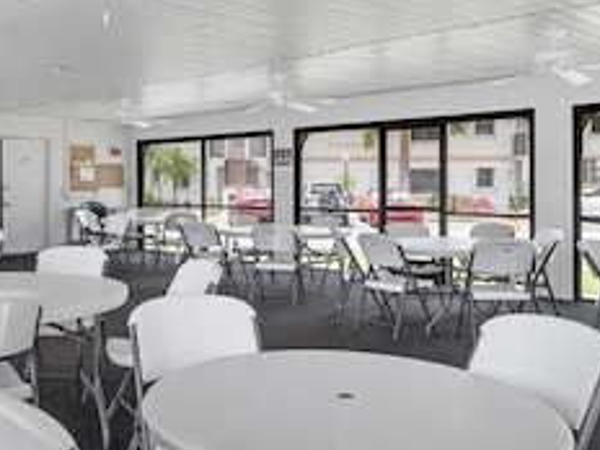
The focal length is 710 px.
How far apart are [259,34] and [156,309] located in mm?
3920

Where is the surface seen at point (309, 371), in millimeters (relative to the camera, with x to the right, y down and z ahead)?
(12, 428, 2149)

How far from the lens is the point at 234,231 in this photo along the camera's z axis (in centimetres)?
875

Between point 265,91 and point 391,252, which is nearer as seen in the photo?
point 391,252

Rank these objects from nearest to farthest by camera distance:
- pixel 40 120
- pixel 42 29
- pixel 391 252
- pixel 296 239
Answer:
pixel 42 29
pixel 391 252
pixel 296 239
pixel 40 120

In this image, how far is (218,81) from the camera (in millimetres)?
8426

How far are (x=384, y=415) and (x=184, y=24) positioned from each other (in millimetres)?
4371

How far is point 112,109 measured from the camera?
37.1 ft

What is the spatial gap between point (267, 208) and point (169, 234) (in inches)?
76.0

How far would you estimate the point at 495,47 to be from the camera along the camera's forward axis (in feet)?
22.4

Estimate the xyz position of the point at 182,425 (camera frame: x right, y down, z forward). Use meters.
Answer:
(-0.27, 0.45, 1.61)

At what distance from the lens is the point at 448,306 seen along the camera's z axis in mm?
7459

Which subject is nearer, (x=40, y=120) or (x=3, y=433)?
(x=3, y=433)

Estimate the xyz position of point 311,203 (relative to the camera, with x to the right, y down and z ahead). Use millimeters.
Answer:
(110, -361, 11245)

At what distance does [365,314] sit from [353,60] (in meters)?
2.61

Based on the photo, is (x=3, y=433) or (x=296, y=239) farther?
(x=296, y=239)

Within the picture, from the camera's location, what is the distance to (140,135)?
1355cm

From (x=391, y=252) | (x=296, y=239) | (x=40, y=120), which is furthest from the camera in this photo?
(x=40, y=120)

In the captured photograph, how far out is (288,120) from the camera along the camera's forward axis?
11.1 m

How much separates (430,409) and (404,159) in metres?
8.61

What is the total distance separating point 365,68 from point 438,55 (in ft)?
3.14

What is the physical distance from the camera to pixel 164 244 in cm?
1077

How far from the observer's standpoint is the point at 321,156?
1113 centimetres
